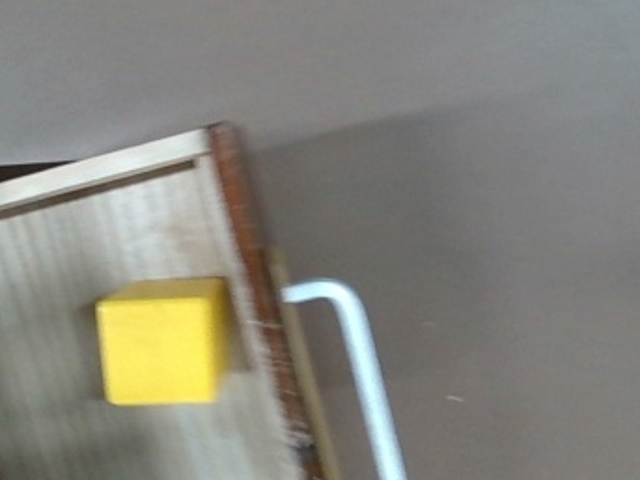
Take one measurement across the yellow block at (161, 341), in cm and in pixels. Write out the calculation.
True size ≈ 5.5 cm
Edge pixels: (101, 344), (226, 339)
Apparent size = √((226 − 101)² + (344 − 339)²) = 125 px
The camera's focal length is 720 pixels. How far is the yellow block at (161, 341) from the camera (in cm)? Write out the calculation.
Distance = focal length × true size / apparent size = 720 × 5.5 / 125 = 31.7 cm
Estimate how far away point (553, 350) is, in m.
0.484
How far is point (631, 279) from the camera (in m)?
0.471
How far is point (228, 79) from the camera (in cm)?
46.8
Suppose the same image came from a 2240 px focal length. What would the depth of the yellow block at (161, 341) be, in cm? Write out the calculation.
Distance = focal length × true size / apparent size = 2240 × 5.5 / 125 = 98.6 cm
